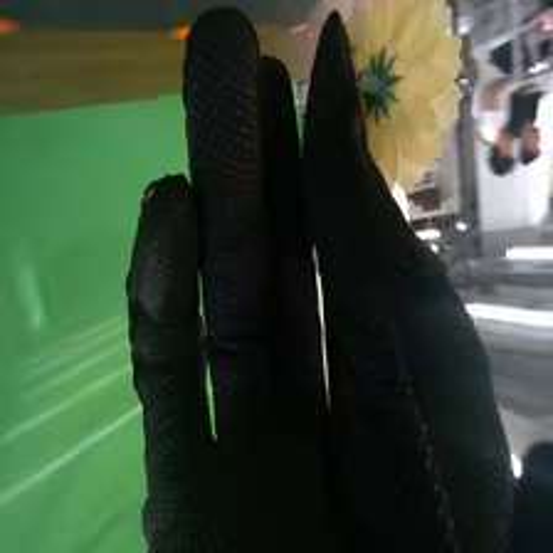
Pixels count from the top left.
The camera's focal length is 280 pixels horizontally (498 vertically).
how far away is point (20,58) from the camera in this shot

0.243 m.

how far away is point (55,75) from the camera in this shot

0.276 m.

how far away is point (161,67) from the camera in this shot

0.327 m.

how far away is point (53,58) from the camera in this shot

0.254 m.

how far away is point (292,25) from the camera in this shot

0.352 m.

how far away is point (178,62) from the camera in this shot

0.334 m.

